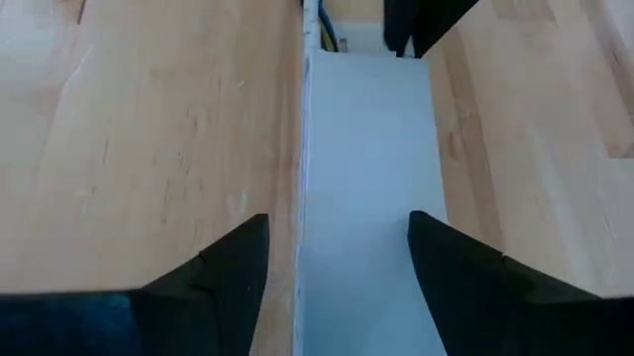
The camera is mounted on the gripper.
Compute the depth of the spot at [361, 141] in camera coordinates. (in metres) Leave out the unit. 0.109
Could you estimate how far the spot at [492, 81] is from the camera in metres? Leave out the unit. 0.192
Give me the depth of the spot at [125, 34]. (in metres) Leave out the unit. 0.183
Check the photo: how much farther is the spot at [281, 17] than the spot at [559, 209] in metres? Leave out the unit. 0.029
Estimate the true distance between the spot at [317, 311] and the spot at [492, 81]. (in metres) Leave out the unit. 0.175
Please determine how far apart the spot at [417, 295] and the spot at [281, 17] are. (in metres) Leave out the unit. 0.175
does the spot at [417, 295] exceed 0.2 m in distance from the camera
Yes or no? no
